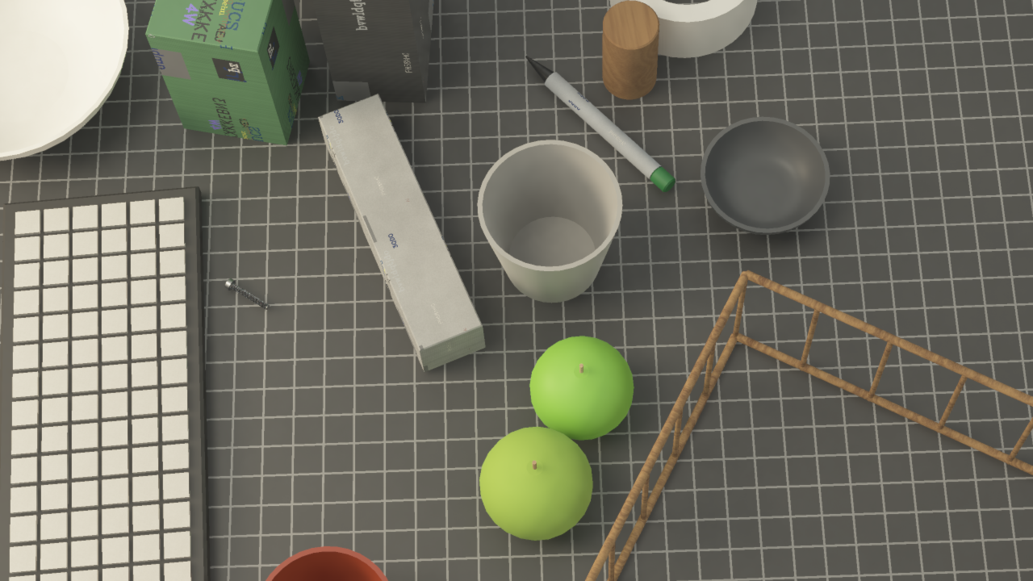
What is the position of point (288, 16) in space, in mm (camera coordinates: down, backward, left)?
(-177, -1304, 147)

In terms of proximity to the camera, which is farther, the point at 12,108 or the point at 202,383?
the point at 12,108

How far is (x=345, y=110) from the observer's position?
1326 mm

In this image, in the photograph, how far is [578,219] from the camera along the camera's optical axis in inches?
52.02

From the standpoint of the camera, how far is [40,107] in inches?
54.11

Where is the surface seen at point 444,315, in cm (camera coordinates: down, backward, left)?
(1.5, -126.7, 4.5)

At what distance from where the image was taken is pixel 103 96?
51.99 inches

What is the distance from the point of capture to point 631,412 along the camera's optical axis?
1.279 metres

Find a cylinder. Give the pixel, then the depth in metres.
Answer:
(630, 49), 1.301 metres

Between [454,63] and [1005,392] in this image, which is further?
[454,63]

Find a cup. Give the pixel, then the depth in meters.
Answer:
(550, 217), 1.329 meters

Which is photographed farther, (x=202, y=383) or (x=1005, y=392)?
(x=202, y=383)

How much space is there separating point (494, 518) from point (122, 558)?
23.0 centimetres

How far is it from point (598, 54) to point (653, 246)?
148 mm

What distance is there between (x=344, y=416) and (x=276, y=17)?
25.6 cm

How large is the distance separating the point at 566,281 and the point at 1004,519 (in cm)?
30.7

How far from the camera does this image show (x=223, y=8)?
1.255m

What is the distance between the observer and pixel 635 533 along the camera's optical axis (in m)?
1.242

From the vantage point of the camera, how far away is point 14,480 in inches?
49.54
